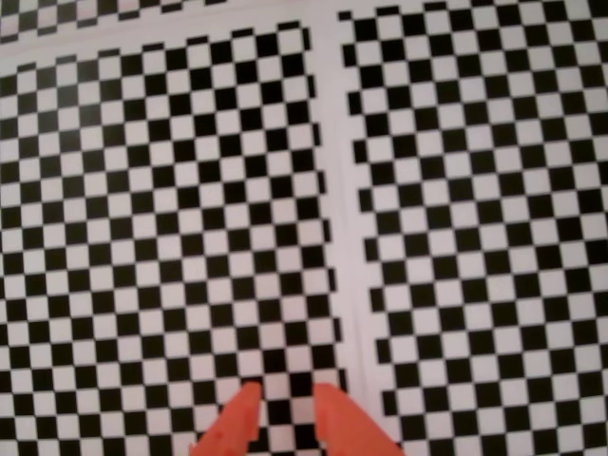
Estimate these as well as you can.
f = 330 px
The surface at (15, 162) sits nine centimetres from the camera.
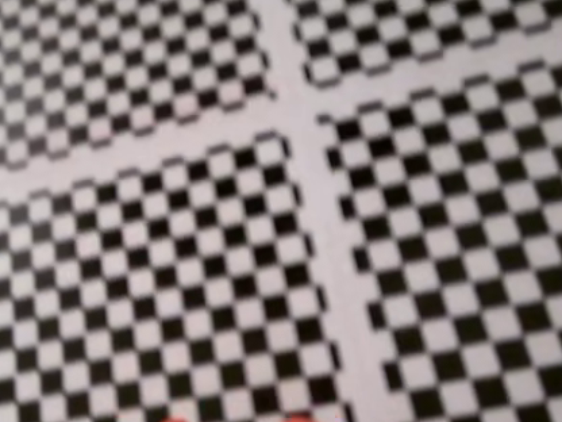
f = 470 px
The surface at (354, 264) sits twelve centimetres from the camera.
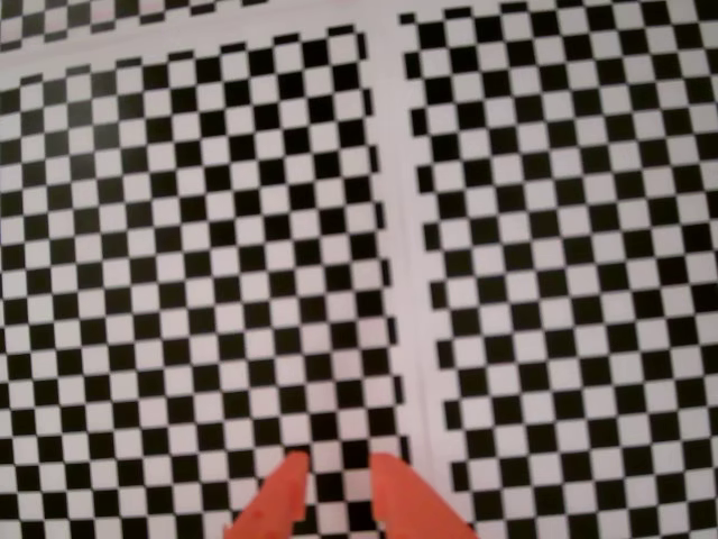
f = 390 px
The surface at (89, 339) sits nine centimetres from the camera.
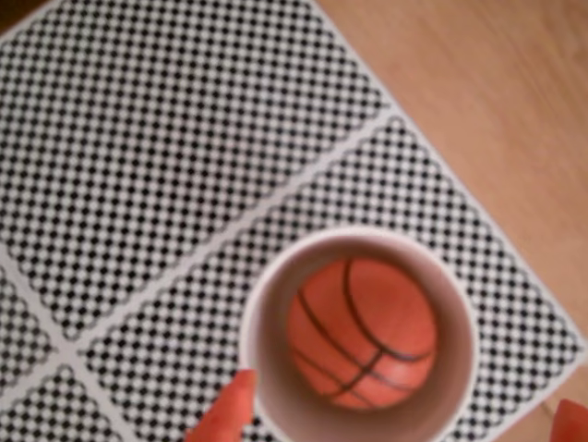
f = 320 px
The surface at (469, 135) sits twenty-two centimetres from the camera.
